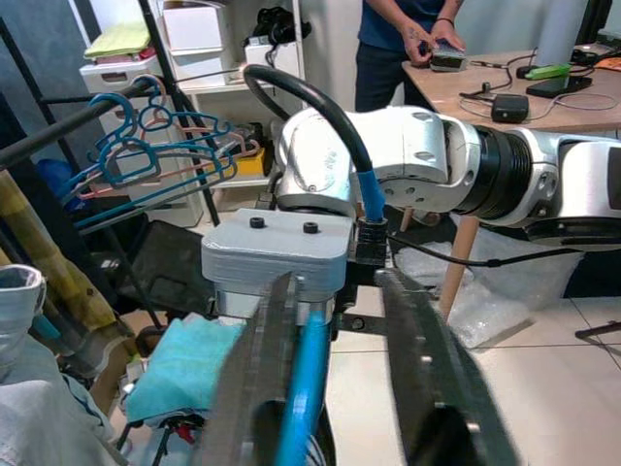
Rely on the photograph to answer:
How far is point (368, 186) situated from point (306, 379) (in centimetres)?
9.4

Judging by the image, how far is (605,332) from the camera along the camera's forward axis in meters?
0.998

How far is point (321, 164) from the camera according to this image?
21.1cm

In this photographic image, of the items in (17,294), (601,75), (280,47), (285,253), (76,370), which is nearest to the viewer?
(285,253)

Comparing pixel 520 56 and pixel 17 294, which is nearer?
pixel 17 294

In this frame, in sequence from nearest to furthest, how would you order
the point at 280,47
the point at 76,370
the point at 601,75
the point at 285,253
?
the point at 285,253, the point at 76,370, the point at 601,75, the point at 280,47

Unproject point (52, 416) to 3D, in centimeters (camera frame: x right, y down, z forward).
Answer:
(-22.7, 16.1, 34.0)

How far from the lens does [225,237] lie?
0.143 meters

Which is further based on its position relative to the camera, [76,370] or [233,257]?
[76,370]

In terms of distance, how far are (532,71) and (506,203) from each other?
2.875 ft

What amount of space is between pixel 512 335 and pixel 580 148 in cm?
100.6

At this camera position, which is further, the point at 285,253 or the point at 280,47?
the point at 280,47

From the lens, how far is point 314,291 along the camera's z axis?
0.138 meters

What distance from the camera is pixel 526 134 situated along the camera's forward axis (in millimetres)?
265

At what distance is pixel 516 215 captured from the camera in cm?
27.2

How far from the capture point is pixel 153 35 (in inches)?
26.06

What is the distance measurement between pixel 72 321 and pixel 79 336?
0.025 m

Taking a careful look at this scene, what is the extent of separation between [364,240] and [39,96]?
2.915 ft

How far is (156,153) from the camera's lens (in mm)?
650

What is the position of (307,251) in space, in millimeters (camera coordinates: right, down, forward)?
(-2, 7, 136)

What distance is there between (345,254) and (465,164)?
5.49 inches

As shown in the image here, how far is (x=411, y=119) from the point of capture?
0.789 feet

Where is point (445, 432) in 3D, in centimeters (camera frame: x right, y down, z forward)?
(2.3, 3.5, 6.8)
